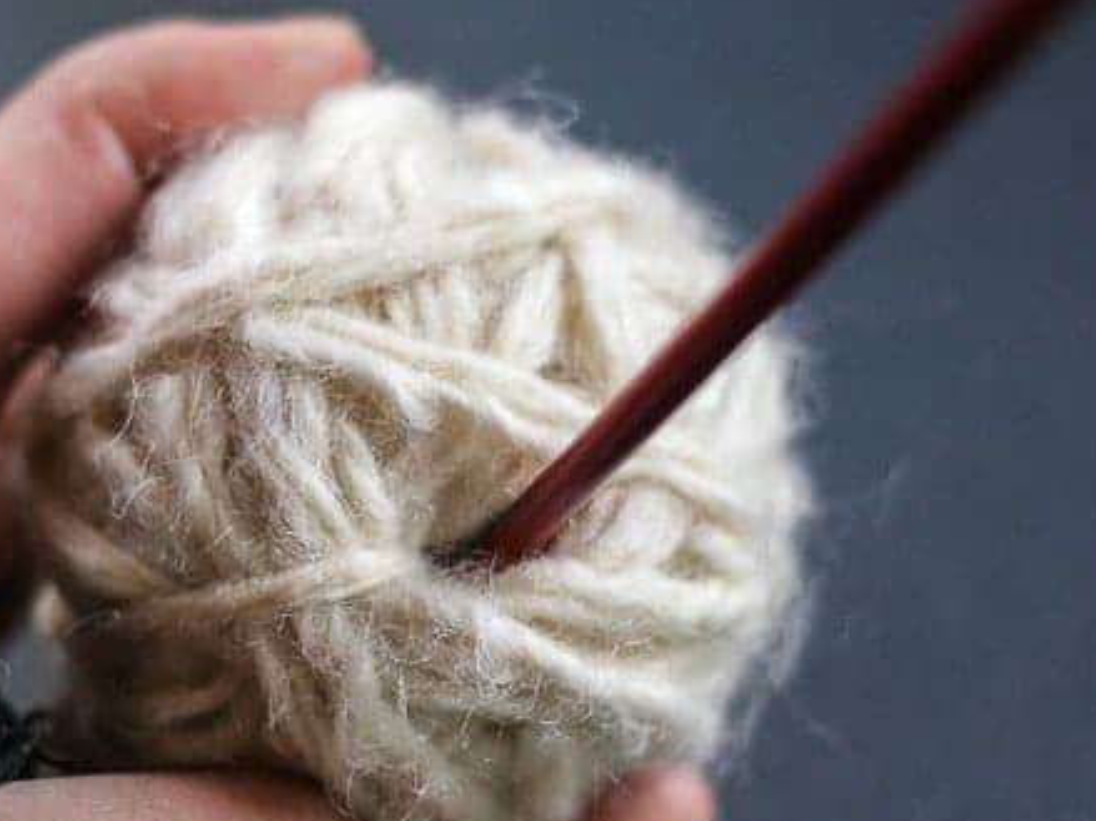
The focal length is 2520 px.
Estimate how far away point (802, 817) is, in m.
0.27
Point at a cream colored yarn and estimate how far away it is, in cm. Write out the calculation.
Pixel: (390, 450)
Opposite edges: (83, 345), (787, 637)
Span in the image = sqrt((787 - 83)^2 + (637 - 345)^2) = 762 px
True span: about 6.5 cm
Depth = focal length * true span / span in the image = 2520 * 6.5 / 762 = 21.5 cm
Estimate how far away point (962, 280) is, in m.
0.31
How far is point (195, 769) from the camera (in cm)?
22.0
